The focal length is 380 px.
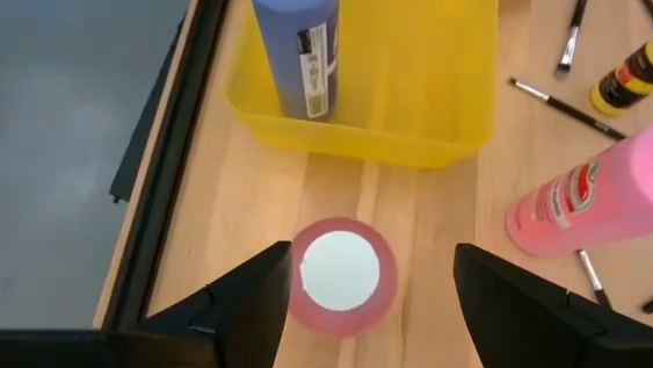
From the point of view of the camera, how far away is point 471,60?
31.6cm

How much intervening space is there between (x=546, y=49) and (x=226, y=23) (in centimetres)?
29.9

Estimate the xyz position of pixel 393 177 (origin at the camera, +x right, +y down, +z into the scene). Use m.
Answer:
(0.055, -0.006, 0.308)

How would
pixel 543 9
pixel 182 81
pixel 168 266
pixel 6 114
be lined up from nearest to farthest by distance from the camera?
pixel 168 266 → pixel 182 81 → pixel 543 9 → pixel 6 114

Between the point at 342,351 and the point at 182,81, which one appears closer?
the point at 342,351

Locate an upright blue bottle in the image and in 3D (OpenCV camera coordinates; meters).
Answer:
[300, 38], at (-0.014, -0.082, 0.213)

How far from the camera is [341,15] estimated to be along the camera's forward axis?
35.8 cm

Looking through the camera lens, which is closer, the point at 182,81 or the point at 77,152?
the point at 182,81

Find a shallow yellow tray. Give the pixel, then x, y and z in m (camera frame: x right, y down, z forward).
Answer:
(427, 86), at (0.090, -0.086, 0.332)

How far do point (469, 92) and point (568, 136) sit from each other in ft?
0.316

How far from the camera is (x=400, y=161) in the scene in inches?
11.76

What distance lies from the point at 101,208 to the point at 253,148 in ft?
3.599

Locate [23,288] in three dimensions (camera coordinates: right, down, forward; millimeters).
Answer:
(-899, 311, 1123)

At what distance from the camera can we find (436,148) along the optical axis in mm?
254

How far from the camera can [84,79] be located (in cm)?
134.3

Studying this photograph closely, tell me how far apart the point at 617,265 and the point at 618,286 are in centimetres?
1.6

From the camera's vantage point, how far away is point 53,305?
1107mm

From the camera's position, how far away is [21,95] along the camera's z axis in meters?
1.326

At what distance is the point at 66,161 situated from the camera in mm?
1247
